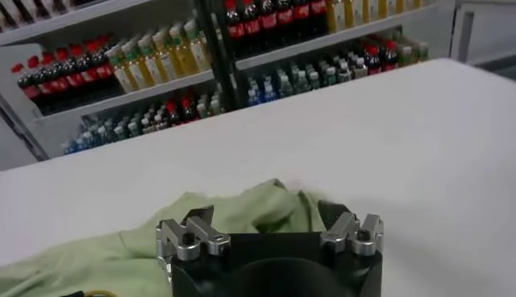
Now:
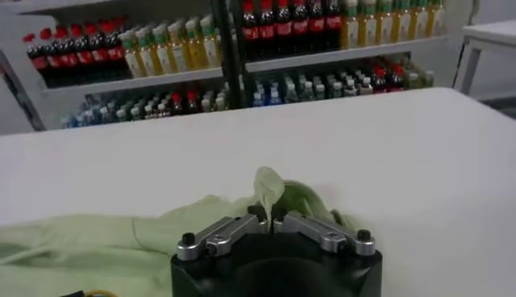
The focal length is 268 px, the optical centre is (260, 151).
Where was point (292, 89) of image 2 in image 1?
[286, 81]
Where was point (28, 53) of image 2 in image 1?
[19, 84]
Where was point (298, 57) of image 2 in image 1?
[287, 48]
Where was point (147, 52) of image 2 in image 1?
[136, 65]
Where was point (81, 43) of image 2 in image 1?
[69, 66]
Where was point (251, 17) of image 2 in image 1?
[234, 14]
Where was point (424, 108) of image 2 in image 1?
[422, 83]
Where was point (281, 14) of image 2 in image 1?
[264, 7]
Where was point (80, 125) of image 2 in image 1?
[79, 148]
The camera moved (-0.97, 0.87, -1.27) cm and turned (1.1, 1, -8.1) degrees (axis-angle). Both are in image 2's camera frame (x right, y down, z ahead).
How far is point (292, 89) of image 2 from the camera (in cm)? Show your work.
In image 1: (286, 81)
Lens distortion: small
With the camera's turn undone = (286, 81) rotated by (-1.1, -1, 8.1) degrees = (290, 91)
Parallax in x = 290 - 292 = -2 px, too small to triangulate
Estimated depth: about 125.2 cm
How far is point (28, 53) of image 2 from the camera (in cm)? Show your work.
In image 1: (19, 84)
Lens distortion: small
With the camera's turn undone = (19, 84) rotated by (-1.1, -1, 8.1) degrees = (24, 55)
Parallax in x = 24 - 28 = -4 px, too small to triangulate
Estimated depth: about 119.3 cm
